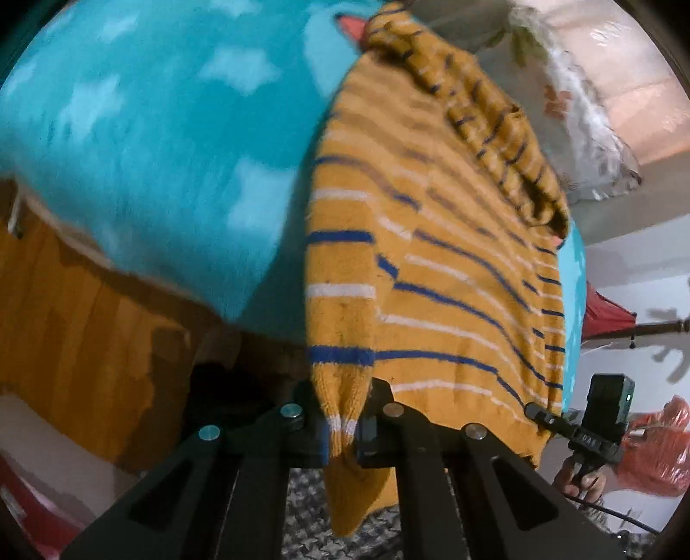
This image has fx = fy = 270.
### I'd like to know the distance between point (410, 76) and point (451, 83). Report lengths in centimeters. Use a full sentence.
Point (451, 83) lies at a distance from point (410, 76) of about 5.4 cm.

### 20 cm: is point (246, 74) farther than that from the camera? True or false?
False

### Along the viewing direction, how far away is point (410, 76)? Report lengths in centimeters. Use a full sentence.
The estimated depth of point (410, 76) from the camera is 17.6 cm.

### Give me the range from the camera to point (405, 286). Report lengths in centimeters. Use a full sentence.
The distance between the lens and point (405, 286) is 14.7 cm.

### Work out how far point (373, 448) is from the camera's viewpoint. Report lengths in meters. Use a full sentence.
In camera coordinates, point (373, 448) has a depth of 0.065 m.

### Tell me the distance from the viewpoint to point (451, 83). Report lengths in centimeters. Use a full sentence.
Point (451, 83) appears at a camera distance of 19.2 cm.

